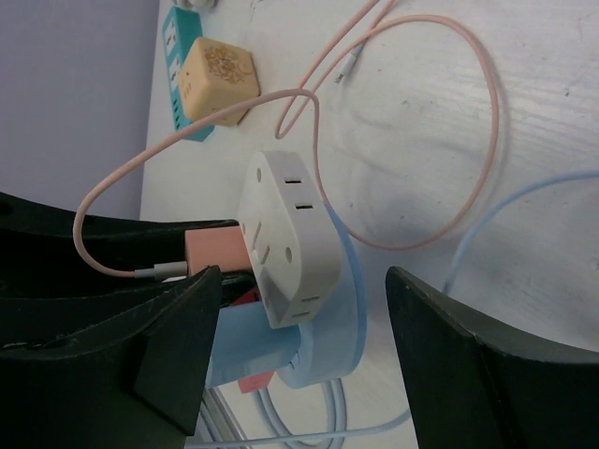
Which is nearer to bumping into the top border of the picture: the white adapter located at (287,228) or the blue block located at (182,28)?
the blue block
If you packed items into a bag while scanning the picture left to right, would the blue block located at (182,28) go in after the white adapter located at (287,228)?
no
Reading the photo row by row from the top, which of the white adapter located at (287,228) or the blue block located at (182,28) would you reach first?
the blue block
